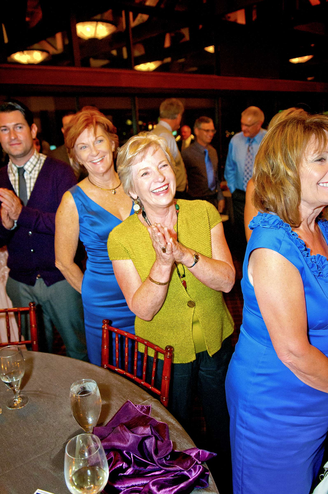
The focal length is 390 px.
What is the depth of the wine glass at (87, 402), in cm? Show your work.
Opposite edges: (84, 378), (87, 432)
Real size ≈ 15.2 cm
Size in the image = √((87 − 84)² + (432 − 378)²) = 54 px
Depth = focal length × real size ÷ size in the image = 390 × 15.2 ÷ 54 = 109.8 cm
